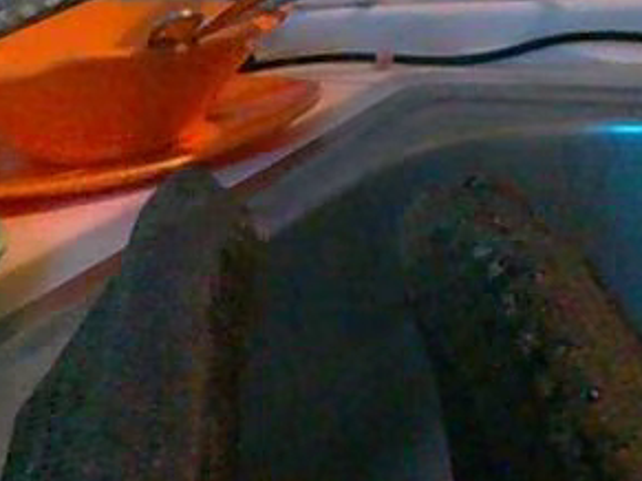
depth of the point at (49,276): 30.3 cm
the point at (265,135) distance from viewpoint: 42.9 cm
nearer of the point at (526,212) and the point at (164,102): The point at (526,212)
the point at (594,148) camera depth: 40.7 cm
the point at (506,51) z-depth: 49.8 cm
